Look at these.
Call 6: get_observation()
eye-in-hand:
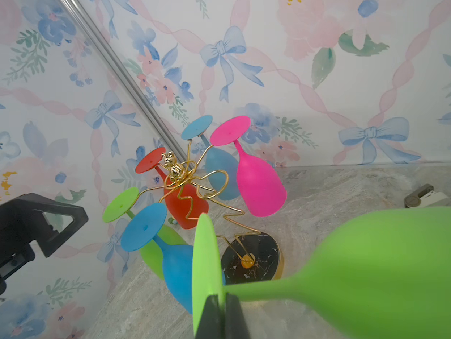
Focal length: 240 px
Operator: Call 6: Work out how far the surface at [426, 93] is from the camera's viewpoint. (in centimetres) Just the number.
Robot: 47.6
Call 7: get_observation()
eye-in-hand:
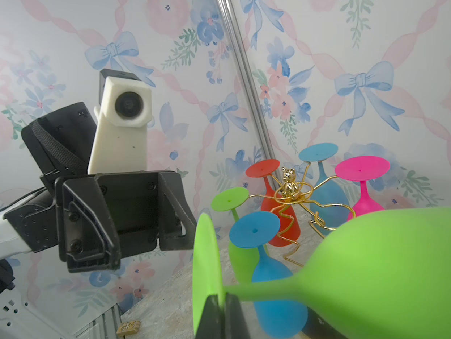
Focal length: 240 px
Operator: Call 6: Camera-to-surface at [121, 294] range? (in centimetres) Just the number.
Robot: 72.2
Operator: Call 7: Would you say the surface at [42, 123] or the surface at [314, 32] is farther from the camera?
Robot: surface at [314, 32]
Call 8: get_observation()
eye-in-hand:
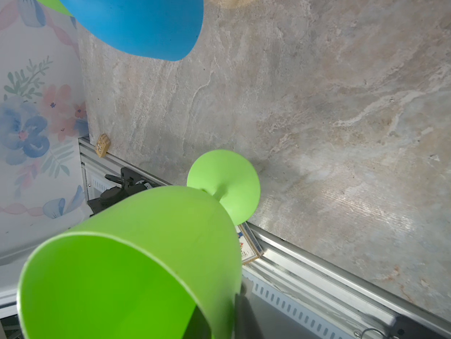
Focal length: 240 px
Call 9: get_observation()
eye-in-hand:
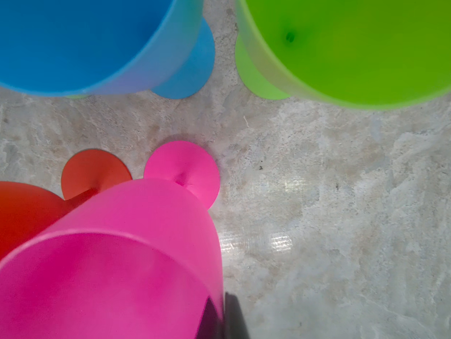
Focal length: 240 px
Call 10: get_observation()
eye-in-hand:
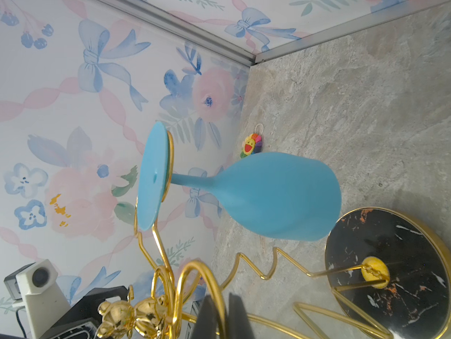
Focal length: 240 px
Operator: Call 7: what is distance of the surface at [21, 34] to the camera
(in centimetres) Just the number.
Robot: 55.4
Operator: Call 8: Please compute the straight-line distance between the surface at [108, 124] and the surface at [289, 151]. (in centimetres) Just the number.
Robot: 46.9
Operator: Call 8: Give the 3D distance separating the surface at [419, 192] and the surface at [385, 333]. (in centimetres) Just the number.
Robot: 21.1
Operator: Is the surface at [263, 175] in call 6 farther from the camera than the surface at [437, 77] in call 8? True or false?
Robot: True.
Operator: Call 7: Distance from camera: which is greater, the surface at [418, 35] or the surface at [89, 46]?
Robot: surface at [89, 46]
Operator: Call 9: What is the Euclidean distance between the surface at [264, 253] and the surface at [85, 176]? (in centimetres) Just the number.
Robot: 20.0
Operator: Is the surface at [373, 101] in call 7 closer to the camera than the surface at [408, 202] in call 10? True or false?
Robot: False.
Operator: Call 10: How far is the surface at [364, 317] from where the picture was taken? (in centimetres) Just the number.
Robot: 32.0
